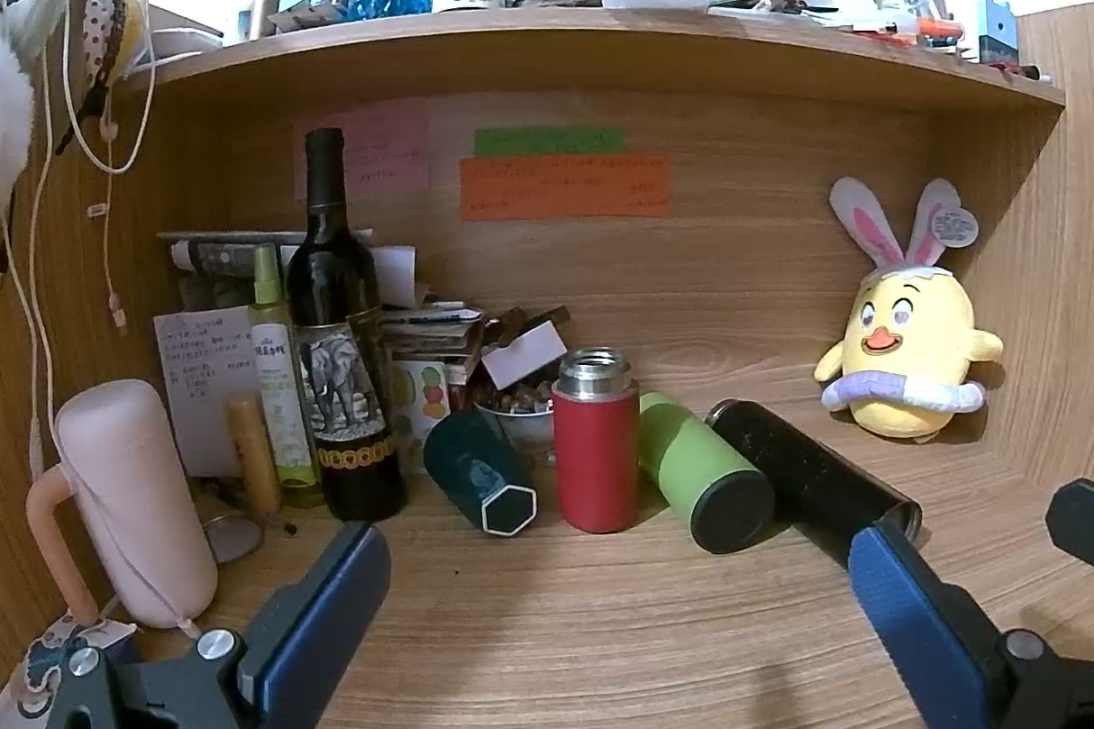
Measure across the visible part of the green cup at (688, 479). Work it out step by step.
Actual size ≈ 6.0 cm
Edges: (668, 503), (723, 440)
Size in the image = √((723 - 668)² + (503 - 440)²) = 84 px
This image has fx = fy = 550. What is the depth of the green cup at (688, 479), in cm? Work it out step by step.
Distance = focal length × actual size / size in the image = 550 × 6.0 / 84 = 39.3 cm
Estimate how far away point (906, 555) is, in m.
0.092
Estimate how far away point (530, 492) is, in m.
0.389
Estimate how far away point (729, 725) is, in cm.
23.5
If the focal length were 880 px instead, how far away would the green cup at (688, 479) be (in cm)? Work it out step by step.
Distance = focal length × actual size / size in the image = 880 × 6.0 / 84 = 62.9 cm
